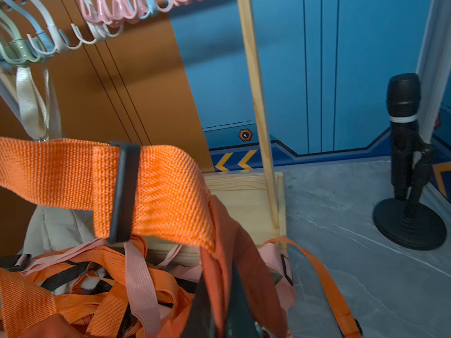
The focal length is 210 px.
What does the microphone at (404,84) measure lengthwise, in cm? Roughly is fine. close to 23 cm
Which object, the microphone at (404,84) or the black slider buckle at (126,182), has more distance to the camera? My answer is the microphone.
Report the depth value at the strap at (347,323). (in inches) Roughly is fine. I'd say 13 in.
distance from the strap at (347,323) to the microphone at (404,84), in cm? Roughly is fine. That's roughly 36 cm.
